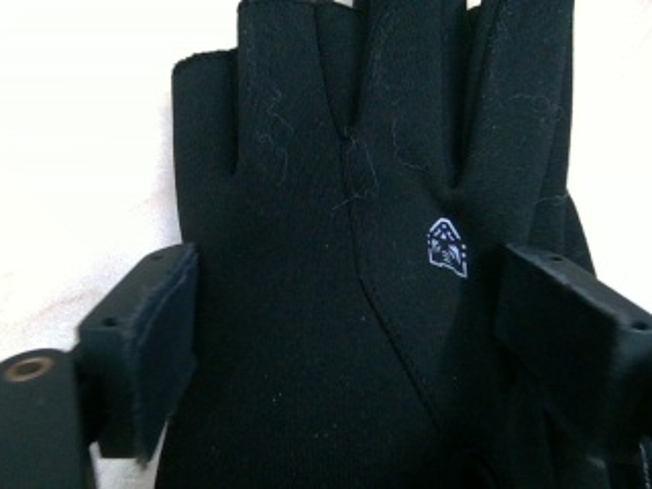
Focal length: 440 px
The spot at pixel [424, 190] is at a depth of 9.9 cm.
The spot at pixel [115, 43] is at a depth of 13.4 cm.
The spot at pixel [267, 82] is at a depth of 10.1 cm.
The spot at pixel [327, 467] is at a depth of 8.2 cm.
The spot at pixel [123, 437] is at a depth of 6.4 cm.
